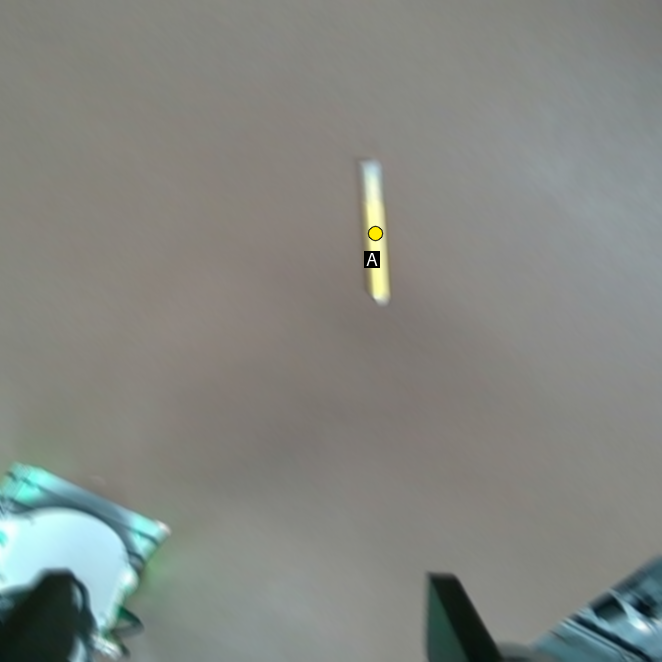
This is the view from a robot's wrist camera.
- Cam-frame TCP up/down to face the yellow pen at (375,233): up
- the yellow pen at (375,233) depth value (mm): 557
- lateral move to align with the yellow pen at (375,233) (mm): 88 right
